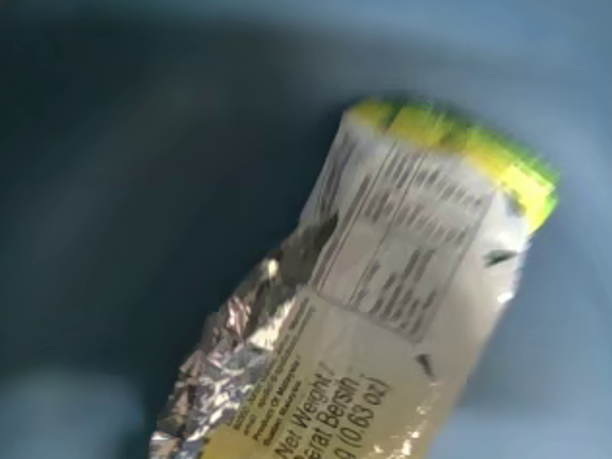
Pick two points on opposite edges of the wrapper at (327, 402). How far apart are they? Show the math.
Physical size ≈ 4.9 cm
Edge pixels: (203, 332), (422, 456)
Size in the image = √((422 - 203)² + (456 - 332)²) = 252 px
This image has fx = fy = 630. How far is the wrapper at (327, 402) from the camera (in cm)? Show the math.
Distance = focal length × physical size / size in the image = 630 × 4.9 / 252 = 12.2 cm
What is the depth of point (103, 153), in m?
0.130
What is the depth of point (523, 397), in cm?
15.1
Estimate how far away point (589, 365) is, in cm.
14.9
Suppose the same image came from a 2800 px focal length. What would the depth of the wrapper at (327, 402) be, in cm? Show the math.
Distance = focal length × physical size / size in the image = 2800 × 4.9 / 252 = 54.4 cm
